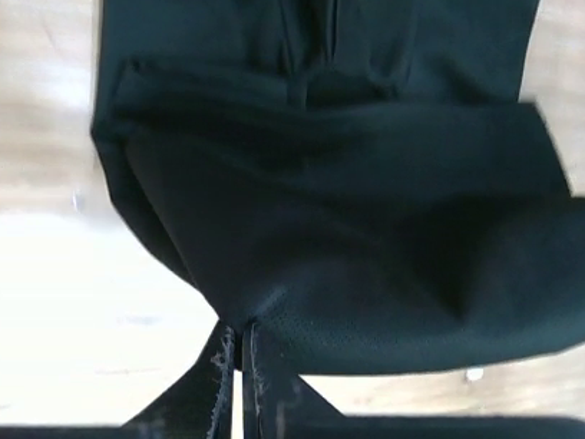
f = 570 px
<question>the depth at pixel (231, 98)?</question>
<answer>Somewhere near 258 millimeters.</answer>
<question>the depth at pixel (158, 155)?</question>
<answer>Somewhere near 233 millimeters.</answer>
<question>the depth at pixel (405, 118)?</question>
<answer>Somewhere near 305 millimeters.</answer>
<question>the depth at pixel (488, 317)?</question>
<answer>Somewhere near 207 millimeters.</answer>
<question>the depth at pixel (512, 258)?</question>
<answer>Somewhere near 224 millimeters.</answer>
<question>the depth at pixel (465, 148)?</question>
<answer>Somewhere near 326 millimeters.</answer>
